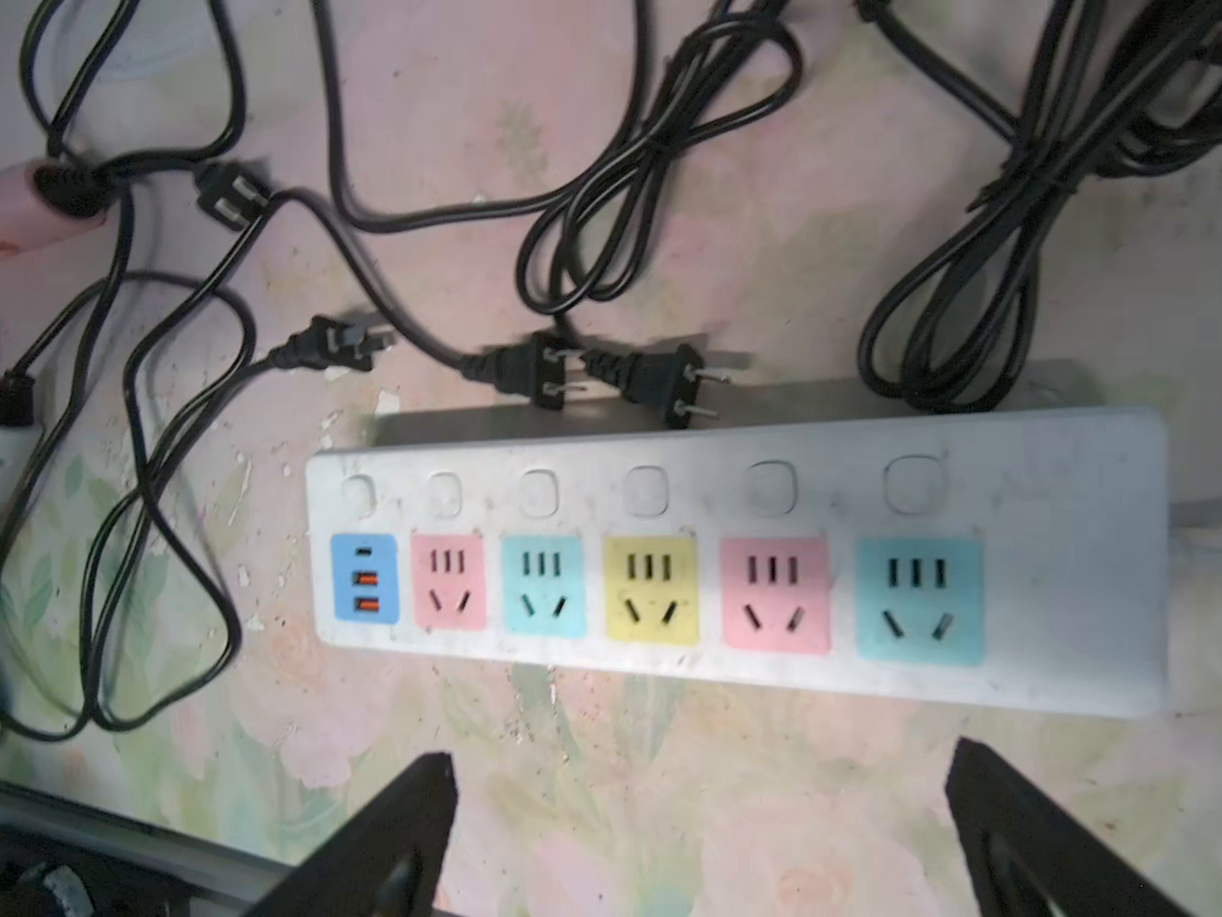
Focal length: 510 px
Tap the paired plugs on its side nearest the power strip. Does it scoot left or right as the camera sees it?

left

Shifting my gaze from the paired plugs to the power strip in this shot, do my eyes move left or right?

right

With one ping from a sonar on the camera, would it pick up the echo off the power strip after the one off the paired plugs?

no

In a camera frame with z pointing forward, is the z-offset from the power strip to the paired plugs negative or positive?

positive

